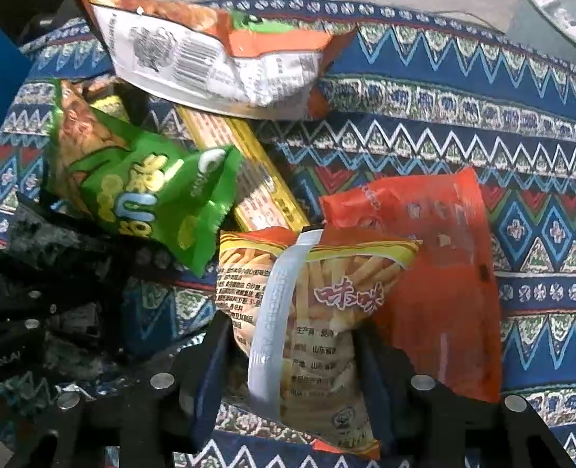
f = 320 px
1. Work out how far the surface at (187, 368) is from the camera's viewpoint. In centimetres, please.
The camera is 7.9 centimetres from the surface at (187, 368).
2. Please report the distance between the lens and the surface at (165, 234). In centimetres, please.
It's 15.3 centimetres away.
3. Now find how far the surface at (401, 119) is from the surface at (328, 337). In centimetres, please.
Roughly 16.4 centimetres in a straight line.
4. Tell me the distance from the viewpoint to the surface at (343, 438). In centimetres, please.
Depth: 9.6 centimetres.
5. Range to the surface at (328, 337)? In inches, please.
The camera is 3.6 inches from the surface at (328, 337).
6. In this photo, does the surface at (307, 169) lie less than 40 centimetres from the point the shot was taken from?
Yes
